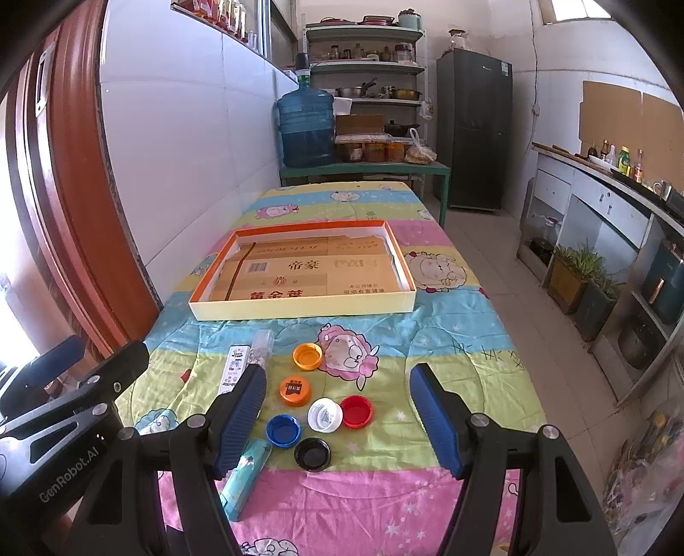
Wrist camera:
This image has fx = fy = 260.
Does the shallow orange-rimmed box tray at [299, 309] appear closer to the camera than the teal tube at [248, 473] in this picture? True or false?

False

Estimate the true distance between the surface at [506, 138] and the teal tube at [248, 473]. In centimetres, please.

About 258 centimetres

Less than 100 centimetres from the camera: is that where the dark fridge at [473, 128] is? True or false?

False

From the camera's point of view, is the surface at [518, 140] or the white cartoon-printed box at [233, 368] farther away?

The surface at [518, 140]

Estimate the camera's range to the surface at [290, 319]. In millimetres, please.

About 333 millimetres

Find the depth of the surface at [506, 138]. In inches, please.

About 63 inches

